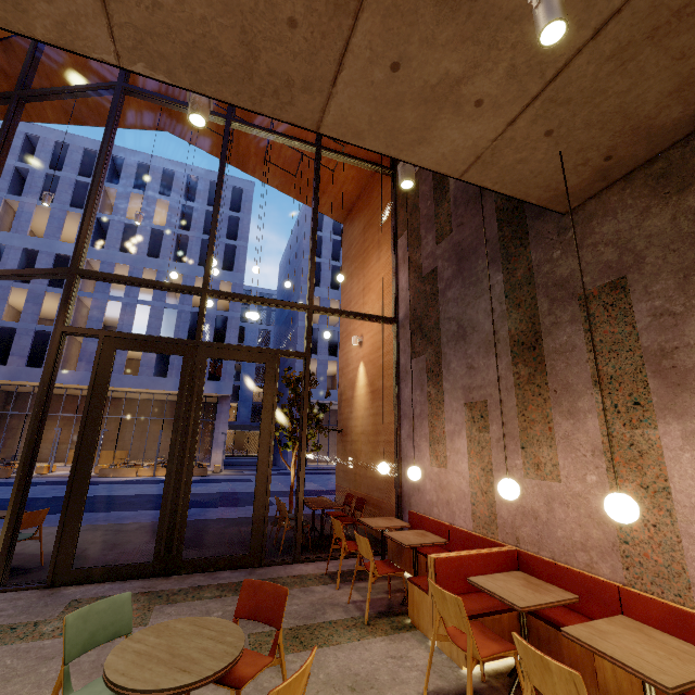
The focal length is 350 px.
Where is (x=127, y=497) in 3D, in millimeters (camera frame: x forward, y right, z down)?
(14227, -9003, 6157)

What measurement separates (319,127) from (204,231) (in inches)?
1452

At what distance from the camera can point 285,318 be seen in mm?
40000

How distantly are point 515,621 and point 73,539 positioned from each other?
5.72 meters

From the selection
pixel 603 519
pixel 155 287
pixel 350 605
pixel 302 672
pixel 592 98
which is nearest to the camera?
pixel 302 672

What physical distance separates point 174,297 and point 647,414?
36.2 m

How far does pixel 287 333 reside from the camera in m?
37.5

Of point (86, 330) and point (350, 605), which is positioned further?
point (86, 330)

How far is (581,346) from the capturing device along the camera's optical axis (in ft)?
12.2

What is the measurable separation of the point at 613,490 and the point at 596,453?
0.34 metres

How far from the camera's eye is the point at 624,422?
10.6 ft

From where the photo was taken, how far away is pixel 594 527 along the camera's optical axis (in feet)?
11.1

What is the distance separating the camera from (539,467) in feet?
13.2

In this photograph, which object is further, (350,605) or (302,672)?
(350,605)

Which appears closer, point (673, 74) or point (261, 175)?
point (673, 74)

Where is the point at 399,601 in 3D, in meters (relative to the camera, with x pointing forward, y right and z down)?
(4.52, 0.67, 3.30)

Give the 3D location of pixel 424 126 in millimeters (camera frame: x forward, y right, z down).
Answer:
(2982, 657, -1897)

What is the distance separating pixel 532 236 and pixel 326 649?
524 cm

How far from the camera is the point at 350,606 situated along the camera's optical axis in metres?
4.34

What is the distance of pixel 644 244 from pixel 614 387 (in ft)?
4.47

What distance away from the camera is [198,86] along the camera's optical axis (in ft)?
8.80

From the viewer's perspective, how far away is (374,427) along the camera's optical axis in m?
8.27

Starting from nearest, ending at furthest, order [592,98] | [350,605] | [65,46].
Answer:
[65,46] < [592,98] < [350,605]
